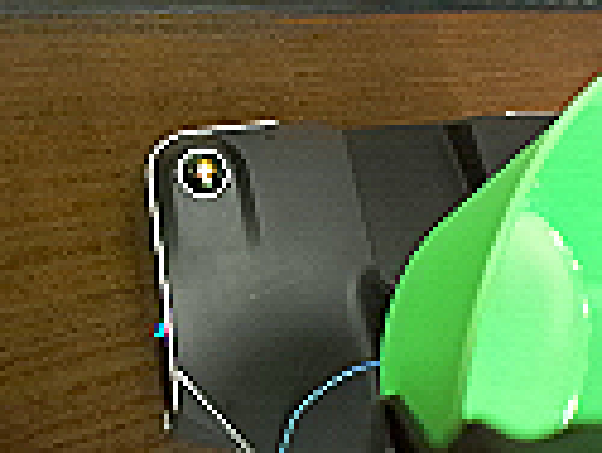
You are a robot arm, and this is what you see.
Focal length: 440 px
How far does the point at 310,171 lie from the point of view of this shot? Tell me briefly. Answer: Approximately 50.5 cm.
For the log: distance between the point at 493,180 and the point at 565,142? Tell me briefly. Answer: Around 4.0 cm, point to point.
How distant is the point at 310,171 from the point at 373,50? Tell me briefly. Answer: About 38.7 cm.
